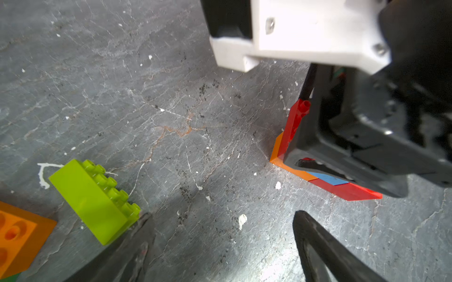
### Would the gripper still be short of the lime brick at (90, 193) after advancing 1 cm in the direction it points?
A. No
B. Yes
B.

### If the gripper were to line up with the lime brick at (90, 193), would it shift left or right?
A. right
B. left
B.

